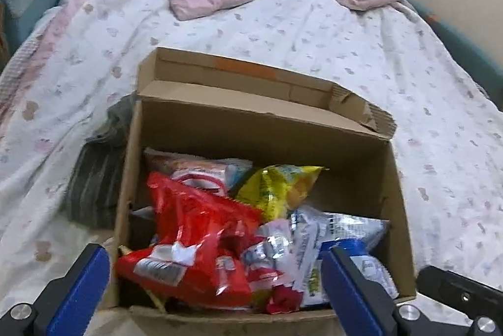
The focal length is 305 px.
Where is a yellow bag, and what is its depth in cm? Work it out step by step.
Position in the image: (276, 184)
Opposite edges: (258, 169), (302, 201)
Apparent span = √((302 − 258)² + (201 − 169)²) = 54 px
Real span ≈ 5.6 cm
Depth = focal length × real span ÷ apparent span = 305 × 5.6 ÷ 54 = 31.6 cm
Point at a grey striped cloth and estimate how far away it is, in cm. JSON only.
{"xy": [99, 178], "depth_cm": 31.9}
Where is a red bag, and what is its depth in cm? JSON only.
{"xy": [193, 246], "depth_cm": 20.1}
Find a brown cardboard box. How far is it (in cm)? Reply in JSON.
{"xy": [262, 128], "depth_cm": 30.2}
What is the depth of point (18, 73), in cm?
37.4
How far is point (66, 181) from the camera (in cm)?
34.0
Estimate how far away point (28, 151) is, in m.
0.338
